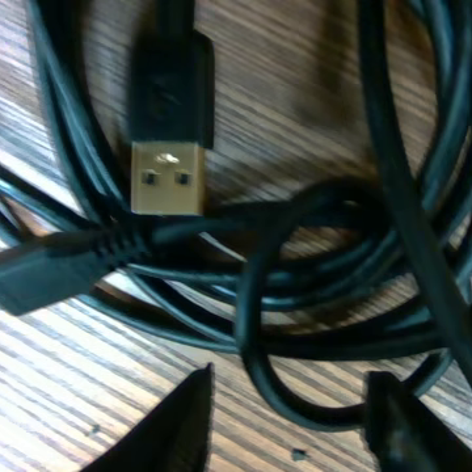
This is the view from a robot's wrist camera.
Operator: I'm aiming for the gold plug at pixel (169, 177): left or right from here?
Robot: left
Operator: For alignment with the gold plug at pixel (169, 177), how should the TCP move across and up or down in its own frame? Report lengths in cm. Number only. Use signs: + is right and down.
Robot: [-3.0, -4.1]
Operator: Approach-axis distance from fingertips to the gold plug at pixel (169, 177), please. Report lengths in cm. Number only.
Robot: 2.7
